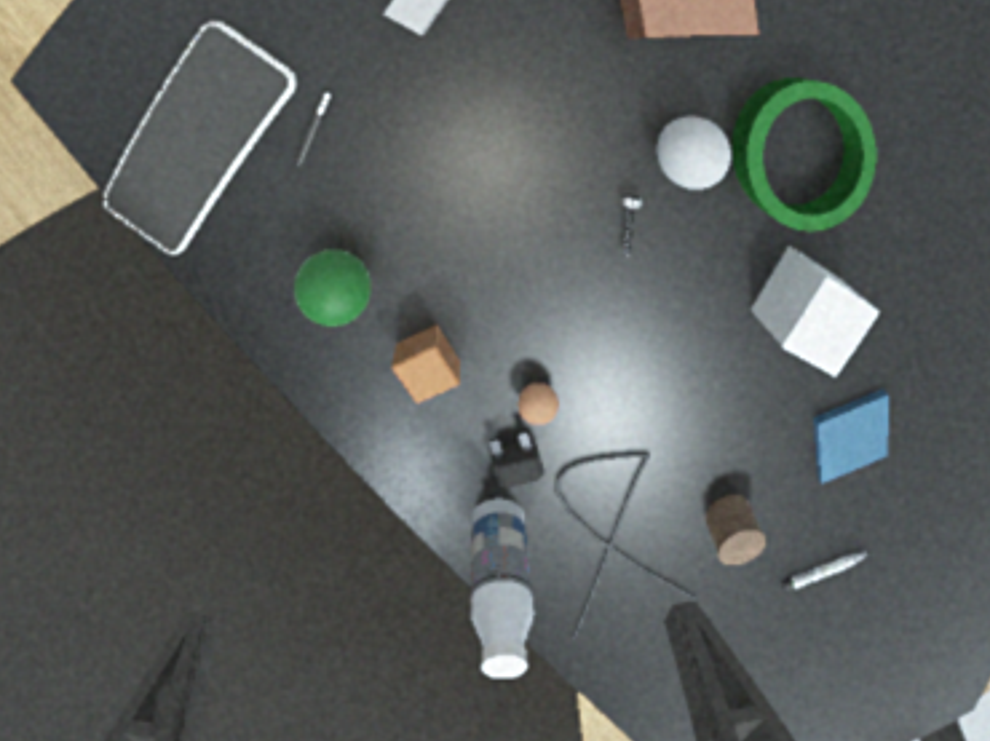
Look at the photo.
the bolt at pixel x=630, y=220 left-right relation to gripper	Right
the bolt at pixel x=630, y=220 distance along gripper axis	11 inches
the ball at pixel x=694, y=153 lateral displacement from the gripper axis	5 inches to the right
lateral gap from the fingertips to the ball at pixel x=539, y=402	3 inches to the right
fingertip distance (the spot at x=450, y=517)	15 inches
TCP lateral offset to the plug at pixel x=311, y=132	3 inches to the left
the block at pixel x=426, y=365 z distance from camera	14 inches
